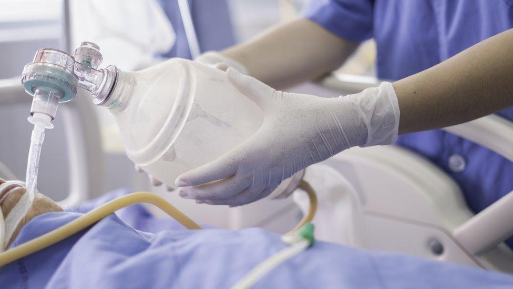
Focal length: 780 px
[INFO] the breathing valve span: 8 centimetres.
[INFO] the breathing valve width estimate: 5 centimetres.
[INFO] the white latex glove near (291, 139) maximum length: 23 centimetres.
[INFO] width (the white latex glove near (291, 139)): 12 centimetres.
